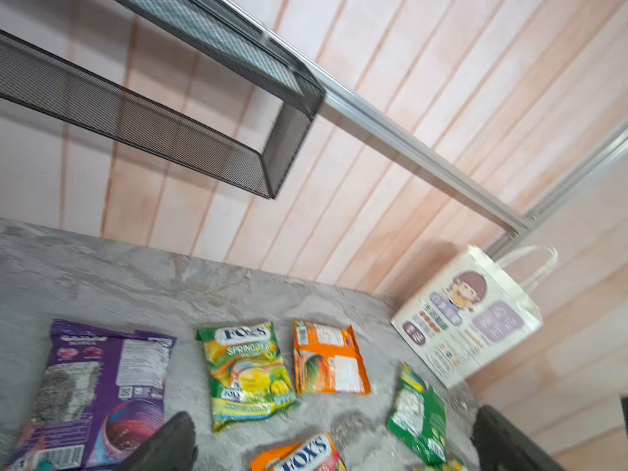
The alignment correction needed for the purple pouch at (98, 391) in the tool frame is 10.3 in left and 7.0 in down.
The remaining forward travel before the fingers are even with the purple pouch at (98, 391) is 6.2 in.
